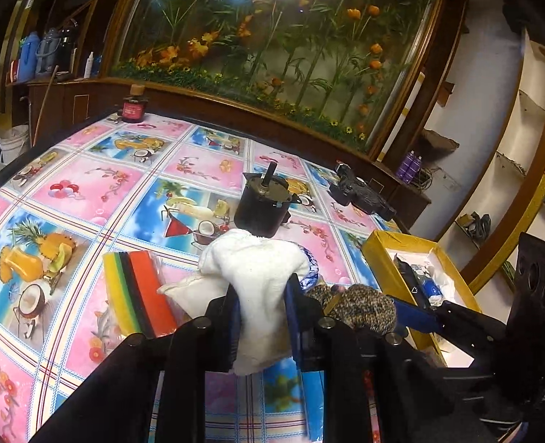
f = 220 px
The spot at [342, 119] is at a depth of 49.5 in.
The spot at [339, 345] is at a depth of 2.6 in.
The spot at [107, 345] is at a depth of 4.2 in.
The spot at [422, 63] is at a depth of 36.3 in.
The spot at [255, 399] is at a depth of 4.9 in.
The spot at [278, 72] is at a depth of 41.2 in.
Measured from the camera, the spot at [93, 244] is 6.3 in away.
